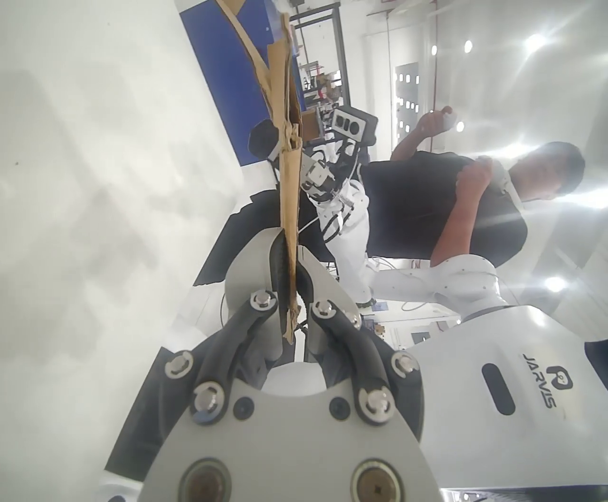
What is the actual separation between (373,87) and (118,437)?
723.9 cm

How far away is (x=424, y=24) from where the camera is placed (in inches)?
187.24

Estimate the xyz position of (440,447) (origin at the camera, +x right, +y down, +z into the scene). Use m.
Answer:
(0.205, 0.279, 0.299)

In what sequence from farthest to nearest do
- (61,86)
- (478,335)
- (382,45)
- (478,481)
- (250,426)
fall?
(382,45), (478,335), (478,481), (61,86), (250,426)

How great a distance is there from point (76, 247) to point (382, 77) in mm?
7190

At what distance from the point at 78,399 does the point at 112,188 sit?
0.212 meters

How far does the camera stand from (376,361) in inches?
2.79

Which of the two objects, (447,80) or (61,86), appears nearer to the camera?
(61,86)

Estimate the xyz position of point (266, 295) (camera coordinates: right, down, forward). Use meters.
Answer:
(-0.011, 0.018, 0.089)

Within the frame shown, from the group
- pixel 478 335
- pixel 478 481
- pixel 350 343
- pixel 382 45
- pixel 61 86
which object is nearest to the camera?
pixel 350 343

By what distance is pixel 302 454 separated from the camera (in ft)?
0.165

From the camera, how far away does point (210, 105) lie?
493mm

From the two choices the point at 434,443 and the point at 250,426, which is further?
the point at 434,443

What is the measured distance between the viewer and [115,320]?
22.9 centimetres

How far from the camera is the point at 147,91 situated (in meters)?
0.317

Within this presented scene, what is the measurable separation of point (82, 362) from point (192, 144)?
369 mm

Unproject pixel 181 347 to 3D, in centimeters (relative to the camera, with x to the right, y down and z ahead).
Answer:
(-37.6, 31.8, 73.6)

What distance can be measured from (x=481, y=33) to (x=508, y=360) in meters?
6.905

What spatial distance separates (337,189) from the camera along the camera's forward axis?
40.0 centimetres

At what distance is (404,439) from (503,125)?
21.428ft

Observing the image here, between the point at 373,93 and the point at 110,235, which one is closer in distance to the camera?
the point at 110,235

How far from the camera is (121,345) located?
0.756 ft

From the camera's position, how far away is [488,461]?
26.8 centimetres
